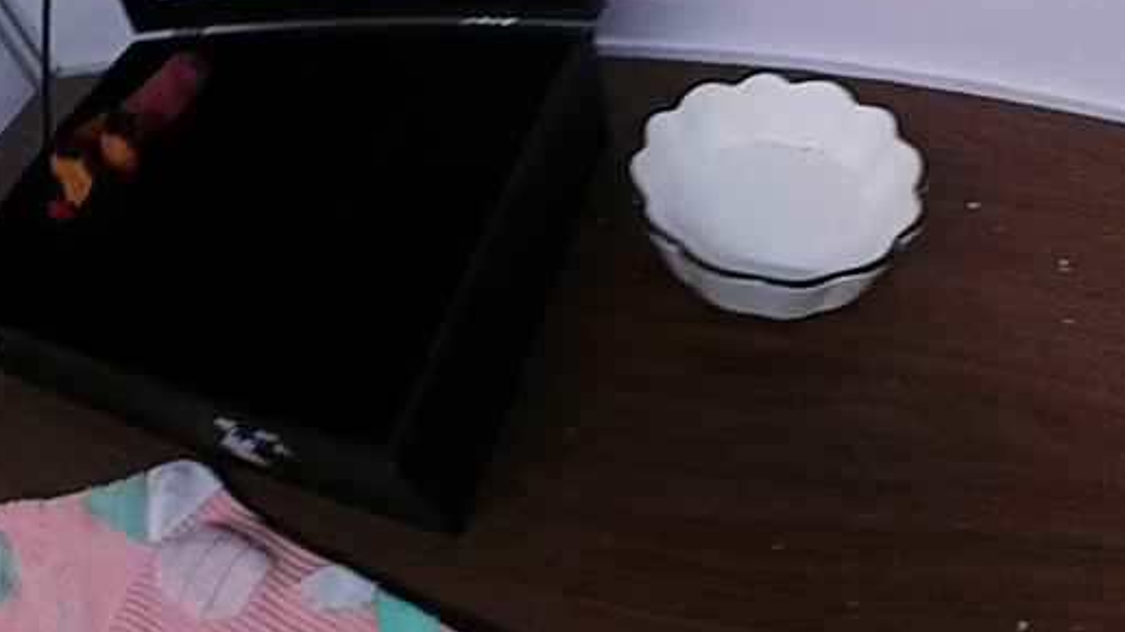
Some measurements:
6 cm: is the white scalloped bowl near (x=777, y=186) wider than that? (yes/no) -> Yes.
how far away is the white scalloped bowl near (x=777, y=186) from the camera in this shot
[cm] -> I'd say 36.5 cm.
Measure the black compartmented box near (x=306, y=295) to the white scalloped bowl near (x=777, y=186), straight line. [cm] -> Just about 23.6 cm.
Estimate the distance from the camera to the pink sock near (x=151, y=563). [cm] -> Depth: 28.7 cm.
